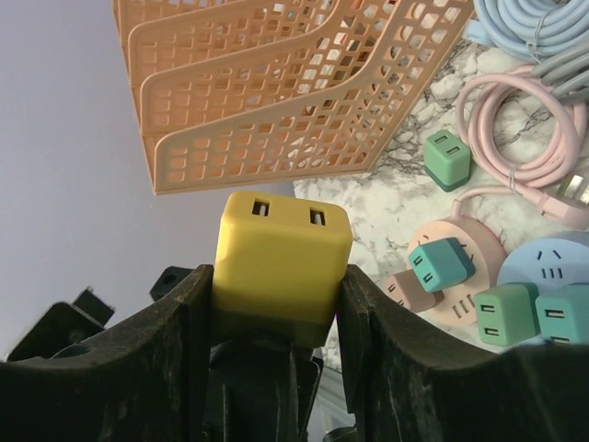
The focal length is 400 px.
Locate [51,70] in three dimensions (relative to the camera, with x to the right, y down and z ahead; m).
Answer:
(-0.389, -0.241, 0.638)

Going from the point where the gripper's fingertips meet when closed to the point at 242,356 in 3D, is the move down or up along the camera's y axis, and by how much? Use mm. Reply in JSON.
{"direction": "down", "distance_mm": 28}

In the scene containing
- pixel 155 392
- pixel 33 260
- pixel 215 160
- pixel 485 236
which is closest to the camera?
pixel 155 392

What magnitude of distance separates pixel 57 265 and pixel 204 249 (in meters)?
0.23

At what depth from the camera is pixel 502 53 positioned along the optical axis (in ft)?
1.11

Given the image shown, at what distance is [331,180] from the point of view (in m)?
0.62

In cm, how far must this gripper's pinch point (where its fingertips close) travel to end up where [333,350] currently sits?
58.9

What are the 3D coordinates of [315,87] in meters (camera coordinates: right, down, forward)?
(0.025, -0.163, 0.486)

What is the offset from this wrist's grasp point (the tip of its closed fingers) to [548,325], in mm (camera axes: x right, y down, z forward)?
(173, 49, 109)

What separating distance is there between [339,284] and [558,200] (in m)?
0.24

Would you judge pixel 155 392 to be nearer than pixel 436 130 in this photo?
Yes

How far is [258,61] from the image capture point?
1.368 ft

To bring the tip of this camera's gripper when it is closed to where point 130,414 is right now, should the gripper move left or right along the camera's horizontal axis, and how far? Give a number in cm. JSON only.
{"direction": "left", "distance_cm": 2.1}

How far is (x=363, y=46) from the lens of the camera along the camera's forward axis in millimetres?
451

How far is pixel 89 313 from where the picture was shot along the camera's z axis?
22.8cm

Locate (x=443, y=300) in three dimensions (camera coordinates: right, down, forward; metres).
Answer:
(0.151, 0.081, 0.401)

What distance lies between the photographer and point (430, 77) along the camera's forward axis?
0.41 m

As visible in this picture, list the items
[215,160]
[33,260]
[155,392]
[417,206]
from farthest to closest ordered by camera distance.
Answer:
[33,260] → [417,206] → [215,160] → [155,392]

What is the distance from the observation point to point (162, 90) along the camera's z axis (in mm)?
408

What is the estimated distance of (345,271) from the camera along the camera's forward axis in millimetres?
124

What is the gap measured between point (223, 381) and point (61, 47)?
70.0 centimetres

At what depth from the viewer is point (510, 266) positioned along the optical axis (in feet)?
1.08

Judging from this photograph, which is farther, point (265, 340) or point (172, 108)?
point (172, 108)

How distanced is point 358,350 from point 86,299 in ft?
0.62

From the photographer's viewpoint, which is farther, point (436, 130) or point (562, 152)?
point (436, 130)

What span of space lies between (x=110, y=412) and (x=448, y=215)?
16.13 inches

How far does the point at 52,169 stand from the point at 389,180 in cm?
51.4
